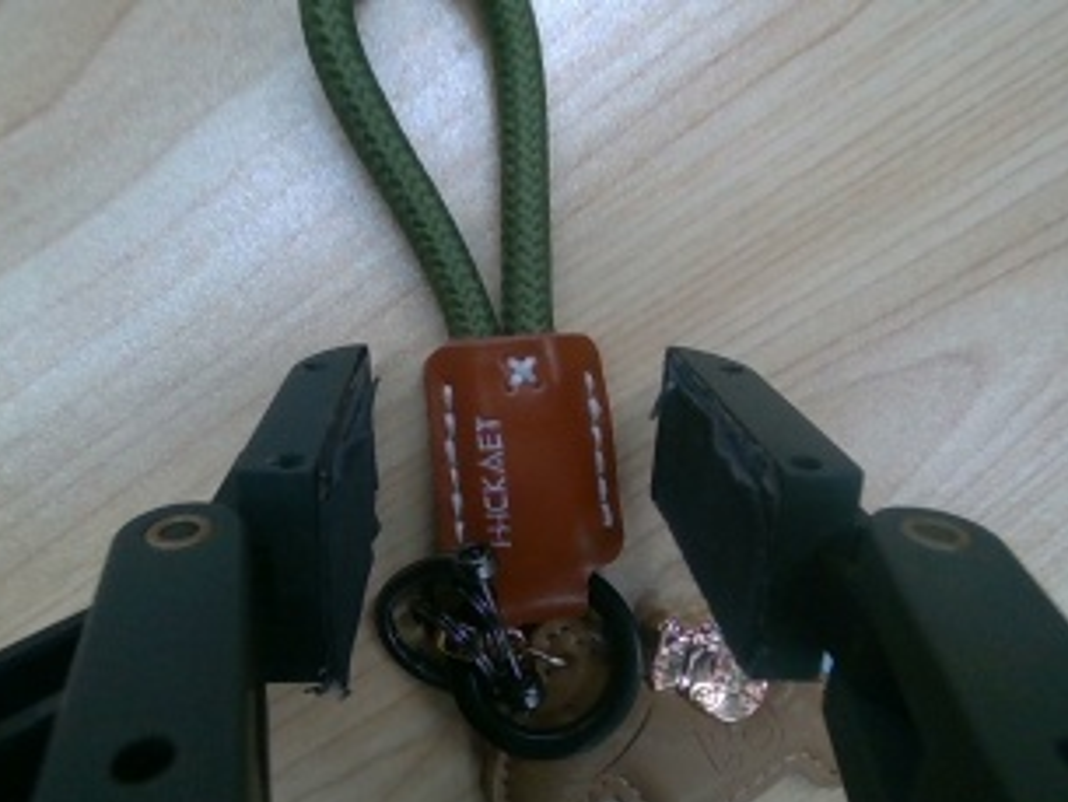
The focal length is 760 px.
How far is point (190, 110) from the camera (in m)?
0.109
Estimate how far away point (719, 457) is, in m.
0.084
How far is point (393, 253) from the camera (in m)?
0.112
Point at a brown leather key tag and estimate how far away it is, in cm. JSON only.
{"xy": [516, 397], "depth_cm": 10.3}
